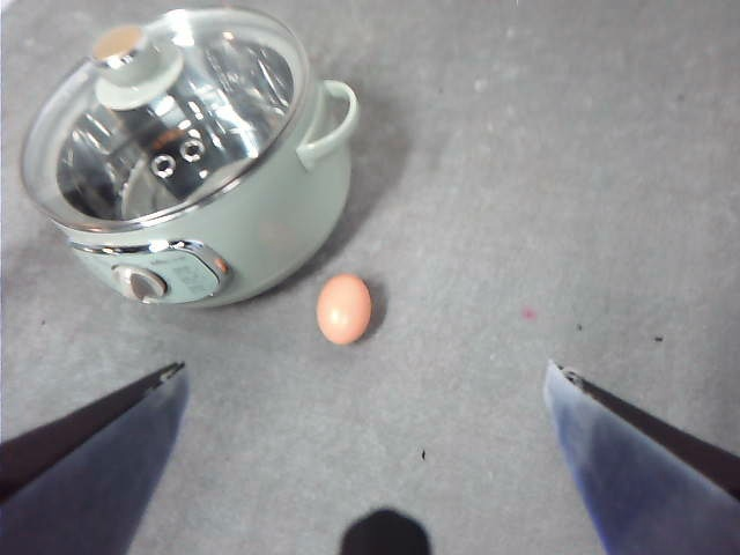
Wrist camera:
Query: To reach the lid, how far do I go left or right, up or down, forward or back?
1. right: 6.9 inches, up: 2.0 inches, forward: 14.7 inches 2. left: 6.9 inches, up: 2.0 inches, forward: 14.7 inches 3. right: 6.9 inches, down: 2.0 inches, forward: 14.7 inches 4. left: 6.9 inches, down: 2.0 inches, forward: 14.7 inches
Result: 2
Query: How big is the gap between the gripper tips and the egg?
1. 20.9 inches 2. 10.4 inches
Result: 2
